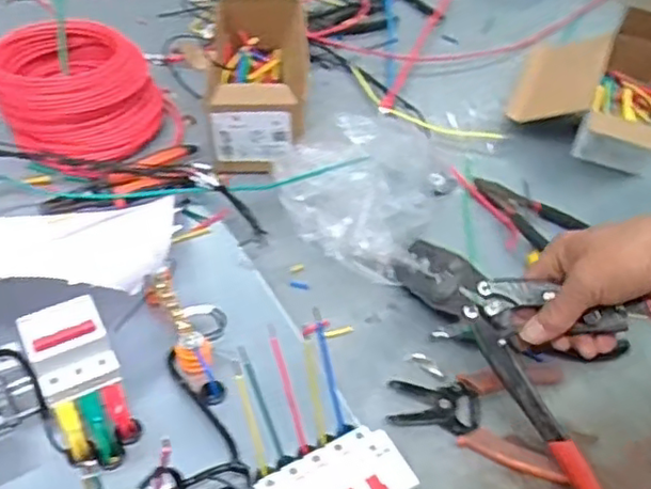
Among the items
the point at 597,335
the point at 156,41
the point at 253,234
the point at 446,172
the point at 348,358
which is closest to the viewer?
the point at 597,335

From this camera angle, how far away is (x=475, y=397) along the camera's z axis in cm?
56.0

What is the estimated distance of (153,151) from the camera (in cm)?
76.7

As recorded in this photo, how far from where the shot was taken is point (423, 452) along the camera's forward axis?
533 mm

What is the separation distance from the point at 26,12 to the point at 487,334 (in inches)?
31.39

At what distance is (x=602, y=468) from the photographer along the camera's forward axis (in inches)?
21.29

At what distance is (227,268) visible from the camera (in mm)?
637

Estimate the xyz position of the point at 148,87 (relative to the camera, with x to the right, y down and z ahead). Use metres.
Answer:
(-0.204, -0.182, 0.797)

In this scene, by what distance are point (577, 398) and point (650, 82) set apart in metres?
0.452

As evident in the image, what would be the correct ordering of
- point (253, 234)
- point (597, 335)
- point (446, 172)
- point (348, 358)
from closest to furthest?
point (597, 335) → point (348, 358) → point (253, 234) → point (446, 172)

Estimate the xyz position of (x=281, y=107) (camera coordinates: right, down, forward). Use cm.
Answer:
(-4.5, -13.9, 70.0)

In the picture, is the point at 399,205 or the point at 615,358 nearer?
the point at 615,358

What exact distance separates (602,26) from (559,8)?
0.094 m

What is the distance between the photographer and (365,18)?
928mm

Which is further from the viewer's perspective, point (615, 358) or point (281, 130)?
point (281, 130)

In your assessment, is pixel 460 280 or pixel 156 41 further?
pixel 156 41

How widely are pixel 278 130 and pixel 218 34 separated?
20.9cm

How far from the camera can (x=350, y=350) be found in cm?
60.3

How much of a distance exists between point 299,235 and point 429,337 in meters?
0.169

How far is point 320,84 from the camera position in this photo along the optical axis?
2.883 ft

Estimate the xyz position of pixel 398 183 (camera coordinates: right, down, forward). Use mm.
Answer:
(75, -62, 700)

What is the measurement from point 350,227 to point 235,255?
4.96 inches

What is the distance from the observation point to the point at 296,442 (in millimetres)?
515
